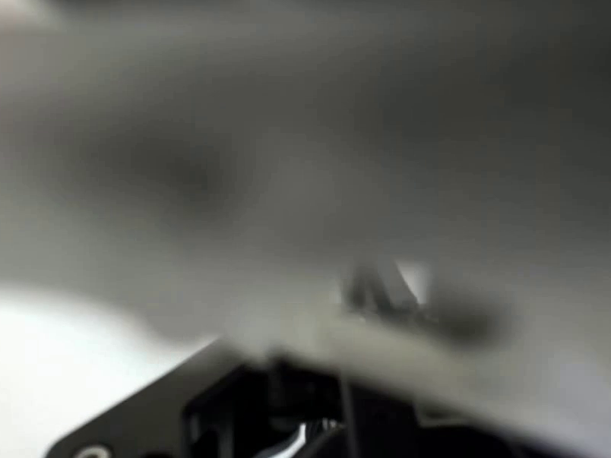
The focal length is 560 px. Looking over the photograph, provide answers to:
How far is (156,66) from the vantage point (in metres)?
0.19

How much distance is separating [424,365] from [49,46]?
172 millimetres

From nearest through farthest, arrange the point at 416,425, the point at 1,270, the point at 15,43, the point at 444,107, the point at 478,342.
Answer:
the point at 416,425, the point at 478,342, the point at 444,107, the point at 15,43, the point at 1,270

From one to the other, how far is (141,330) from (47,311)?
1.65 inches

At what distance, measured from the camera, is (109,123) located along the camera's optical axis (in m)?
0.20

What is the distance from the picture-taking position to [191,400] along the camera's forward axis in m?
0.10

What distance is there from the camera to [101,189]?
0.686 feet

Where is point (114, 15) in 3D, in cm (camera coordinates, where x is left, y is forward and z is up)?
(6.8, 19.4, 7.6)

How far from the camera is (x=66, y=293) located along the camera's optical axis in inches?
8.95

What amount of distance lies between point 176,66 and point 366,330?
0.382 feet

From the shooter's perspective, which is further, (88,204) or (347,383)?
(88,204)

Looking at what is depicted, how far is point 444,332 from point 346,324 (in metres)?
0.02

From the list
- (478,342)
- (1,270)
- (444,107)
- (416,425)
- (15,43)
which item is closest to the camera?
(416,425)

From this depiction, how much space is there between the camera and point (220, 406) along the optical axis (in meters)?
0.10

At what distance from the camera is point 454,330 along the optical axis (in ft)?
0.43

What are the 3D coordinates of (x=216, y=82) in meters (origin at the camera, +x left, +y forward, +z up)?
(0.030, 0.186, 0.049)

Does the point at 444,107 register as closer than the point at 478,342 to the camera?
No

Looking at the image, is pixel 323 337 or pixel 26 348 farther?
pixel 26 348

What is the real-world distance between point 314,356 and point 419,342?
0.02m

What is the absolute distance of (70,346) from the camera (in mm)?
234

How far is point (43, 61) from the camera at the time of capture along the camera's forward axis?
0.20 metres

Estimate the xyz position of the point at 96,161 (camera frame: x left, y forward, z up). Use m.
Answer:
(0.079, 0.205, 0.026)

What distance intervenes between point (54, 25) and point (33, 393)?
0.16 meters
